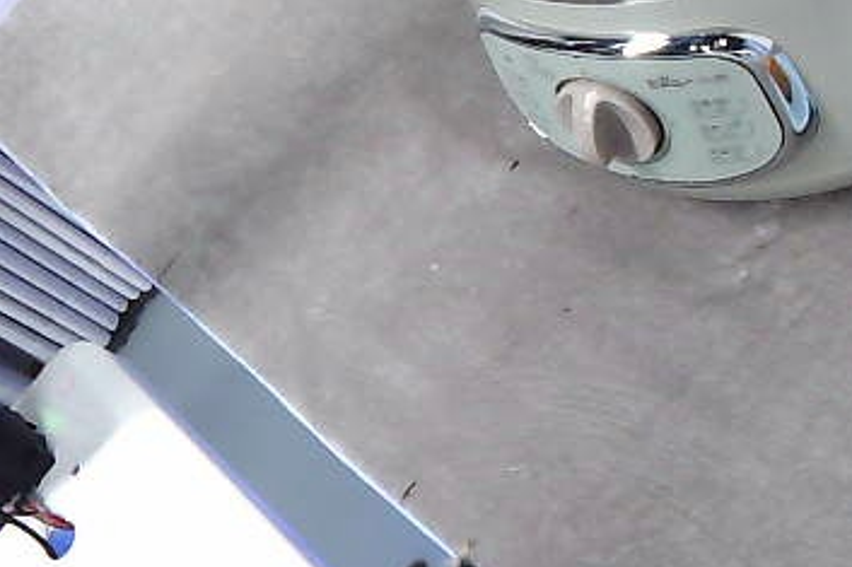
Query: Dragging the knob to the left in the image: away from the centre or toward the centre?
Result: Toward the centre
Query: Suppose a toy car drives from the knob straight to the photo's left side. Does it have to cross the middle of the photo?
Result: Yes
